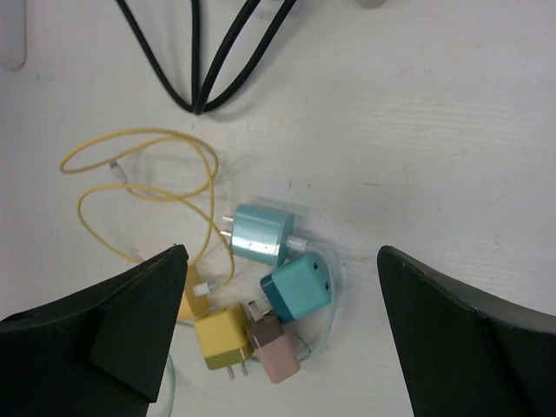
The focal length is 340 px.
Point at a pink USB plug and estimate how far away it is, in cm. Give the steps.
Position in the image: (269, 339)
Opposite edges: (250, 302), (287, 377)
Size in pixels = sqrt((287 - 250)^2 + (377 - 302)^2) = 84 px
True size ≈ 6.6 cm
Depth = focal length * true size / size in pixels = 340 * 6.6 / 84 = 26.7 cm
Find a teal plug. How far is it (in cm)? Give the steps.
Position in the image: (296, 290)
Opposite edges: (270, 303), (328, 272)
Size in pixels = sqrt((328 - 270)^2 + (303 - 272)^2) = 66 px
True size ≈ 5.2 cm
Depth = focal length * true size / size in pixels = 340 * 5.2 / 66 = 26.8 cm
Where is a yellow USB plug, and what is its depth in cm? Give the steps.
Position in the image: (221, 332)
Opposite edges: (215, 310), (234, 364)
Size in pixels = sqrt((234 - 215)^2 + (364 - 310)^2) = 57 px
True size ≈ 4.7 cm
Depth = focal length * true size / size in pixels = 340 * 4.7 / 57 = 28.0 cm
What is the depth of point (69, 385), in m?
0.069
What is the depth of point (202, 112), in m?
0.292
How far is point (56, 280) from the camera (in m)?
0.373
